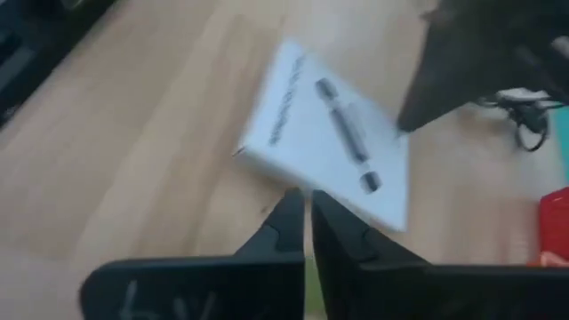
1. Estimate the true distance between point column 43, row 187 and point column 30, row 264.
About 3.1 cm.
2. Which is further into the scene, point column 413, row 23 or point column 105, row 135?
Point column 413, row 23.
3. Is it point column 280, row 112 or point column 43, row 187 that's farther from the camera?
Point column 280, row 112.
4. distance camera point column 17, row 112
About 12.8 cm.
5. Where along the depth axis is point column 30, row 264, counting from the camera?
About 11.3 cm.
